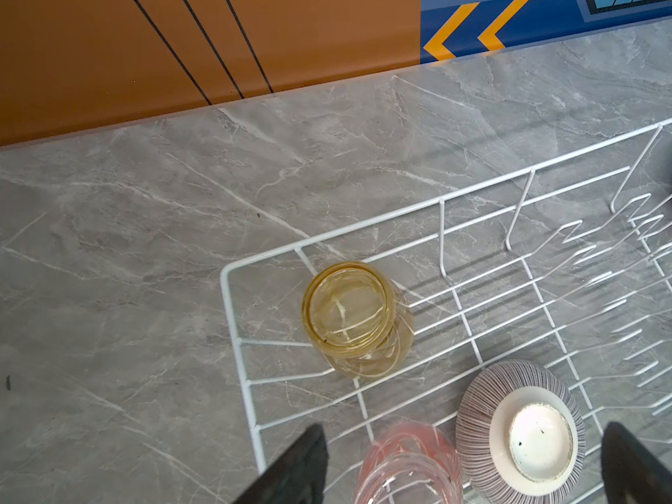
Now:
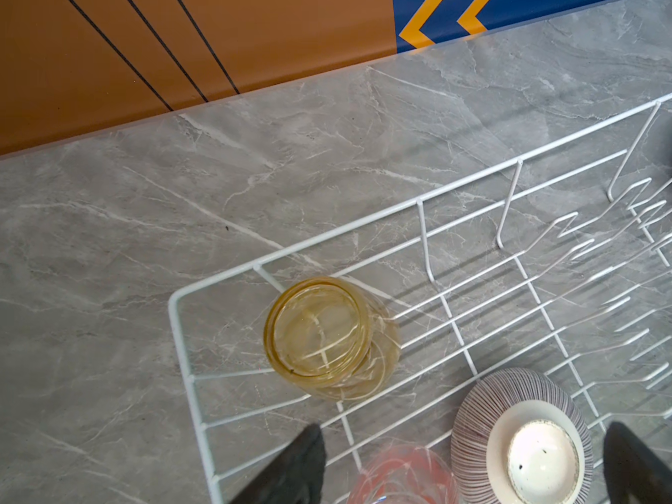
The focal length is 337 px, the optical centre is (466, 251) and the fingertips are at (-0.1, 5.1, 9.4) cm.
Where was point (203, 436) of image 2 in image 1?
[248, 391]
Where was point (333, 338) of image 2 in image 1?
[353, 320]
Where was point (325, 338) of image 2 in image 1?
[346, 321]
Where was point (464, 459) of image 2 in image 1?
[469, 436]
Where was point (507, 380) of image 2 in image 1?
[510, 368]
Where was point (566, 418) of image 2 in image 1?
[562, 404]
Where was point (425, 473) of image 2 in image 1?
[433, 445]
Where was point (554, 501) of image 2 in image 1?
[549, 475]
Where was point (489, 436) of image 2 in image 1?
[493, 415]
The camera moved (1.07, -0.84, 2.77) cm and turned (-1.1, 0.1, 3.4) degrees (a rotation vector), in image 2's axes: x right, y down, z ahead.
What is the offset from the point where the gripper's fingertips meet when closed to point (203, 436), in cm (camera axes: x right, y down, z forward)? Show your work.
Same point in image 1: (248, 391)
Lens distortion: small
With the camera's turn undone = (248, 391) rotated by (1.1, -0.1, -3.4) degrees = (257, 396)
Disparity in x = 257 - 203 = 54 px
Pixels from centre = 257 - 466 = -209 px
Depth = (focal length × move right - pixels from centre × move ahead) / disparity = (337 × 1.07 - (-209) × 2.77) / 54 = (360.59 - (-578.93)) / 54 = 939.52 / 54 = 17.4 cm
Right of the camera ≈ -13.6 cm
Down from the camera ≈ 8.9 cm
From the fingertips = (right, down, depth) - fingertips = (-13.6, 8.9, 17.4) - (-0.1, 5.1, 9.4) = (-13.5, 3.8, 8.0) cm
Is that point where the fingertips would close? no
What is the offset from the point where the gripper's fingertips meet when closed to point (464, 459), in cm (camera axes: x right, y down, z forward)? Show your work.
Same point in image 1: (469, 436)
Lens distortion: small
With the camera's turn undone = (469, 436) rotated by (1.1, -0.1, -3.4) degrees = (479, 427)
Disparity in y = 427 - 459 = -32 px
Pixels from centre = 427 - 251 = 176 px
Depth = (focal length × move down - pixels from centre × move ahead) / disparity = (337 × (-0.84) - 176 × 2.77) / (-32) = (-283.08 - 487.52) / (-32) = -770.6 / (-32) = 24.1 cm
Right of the camera ≈ -0.1 cm
Down from the camera ≈ 13.9 cm
From the fingertips = (right, down, depth) - fingertips = (-0.1, 13.9, 24.1) - (-0.1, 5.1, 9.4) = (0.0, 8.8, 14.7) cm
Is that point where the fingertips would close? no
